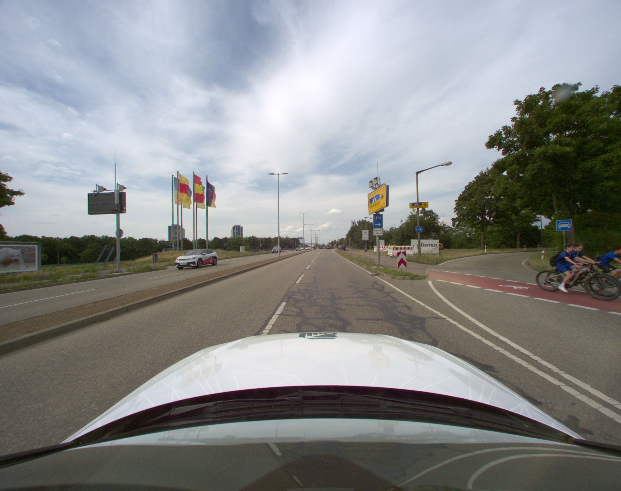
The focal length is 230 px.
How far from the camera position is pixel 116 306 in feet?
17.9

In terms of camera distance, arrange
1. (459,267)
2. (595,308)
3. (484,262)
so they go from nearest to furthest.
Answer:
(595,308), (459,267), (484,262)

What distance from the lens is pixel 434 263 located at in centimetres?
1805

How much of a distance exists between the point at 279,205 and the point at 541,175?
2329 cm

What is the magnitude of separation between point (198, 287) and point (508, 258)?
31.0 meters

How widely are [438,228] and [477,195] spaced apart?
15921mm

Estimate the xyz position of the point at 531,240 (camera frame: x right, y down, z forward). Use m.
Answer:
(57.21, -0.93, 61.24)

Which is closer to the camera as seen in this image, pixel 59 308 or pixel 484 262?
pixel 59 308

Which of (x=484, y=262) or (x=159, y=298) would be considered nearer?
(x=159, y=298)

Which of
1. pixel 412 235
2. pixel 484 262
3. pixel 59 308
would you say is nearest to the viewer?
pixel 59 308

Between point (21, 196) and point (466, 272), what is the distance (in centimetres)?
3791

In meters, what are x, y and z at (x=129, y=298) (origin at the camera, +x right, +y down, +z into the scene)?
(-5.08, 1.47, 6.38)

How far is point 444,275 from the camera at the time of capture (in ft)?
37.5

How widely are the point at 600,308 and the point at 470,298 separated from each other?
2.85 metres

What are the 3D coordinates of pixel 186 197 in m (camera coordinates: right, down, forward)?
(-30.05, -10.75, 54.27)

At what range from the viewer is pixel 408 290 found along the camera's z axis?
7764 millimetres

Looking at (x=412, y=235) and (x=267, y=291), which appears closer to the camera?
(x=267, y=291)

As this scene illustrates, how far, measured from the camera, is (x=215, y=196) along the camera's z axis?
61251 millimetres

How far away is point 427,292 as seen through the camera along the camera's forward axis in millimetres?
7372

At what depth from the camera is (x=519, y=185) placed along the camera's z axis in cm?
1836

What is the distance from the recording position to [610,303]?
21.1 ft

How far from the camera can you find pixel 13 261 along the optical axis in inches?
1696

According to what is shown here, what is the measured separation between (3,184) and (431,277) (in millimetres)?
33378
